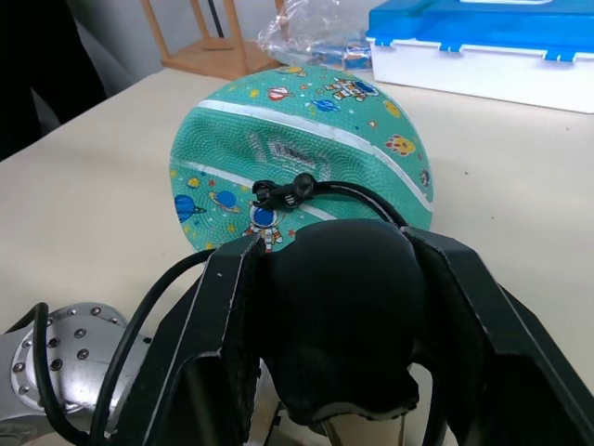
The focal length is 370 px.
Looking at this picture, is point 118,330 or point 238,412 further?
point 118,330

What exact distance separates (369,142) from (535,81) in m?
0.318

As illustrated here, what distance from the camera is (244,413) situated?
0.068 metres

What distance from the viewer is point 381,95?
0.214 metres

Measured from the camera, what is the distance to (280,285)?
0.250 feet

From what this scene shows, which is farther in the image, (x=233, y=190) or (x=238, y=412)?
(x=233, y=190)

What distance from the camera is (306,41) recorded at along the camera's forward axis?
2.020ft

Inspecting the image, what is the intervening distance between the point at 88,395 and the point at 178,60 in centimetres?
72.1

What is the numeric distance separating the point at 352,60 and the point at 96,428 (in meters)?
0.552

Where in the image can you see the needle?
[289, 190]

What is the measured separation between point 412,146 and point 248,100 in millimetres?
97

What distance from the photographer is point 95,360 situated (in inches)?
7.35

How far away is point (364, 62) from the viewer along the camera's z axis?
0.554 metres

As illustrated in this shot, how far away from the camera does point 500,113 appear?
41.0cm

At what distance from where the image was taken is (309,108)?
193 millimetres

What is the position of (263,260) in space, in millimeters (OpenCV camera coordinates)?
(-8, 9, 87)

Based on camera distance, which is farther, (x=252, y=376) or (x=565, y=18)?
(x=565, y=18)

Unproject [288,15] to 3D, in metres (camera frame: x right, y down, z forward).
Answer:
(-0.015, -0.354, 0.625)
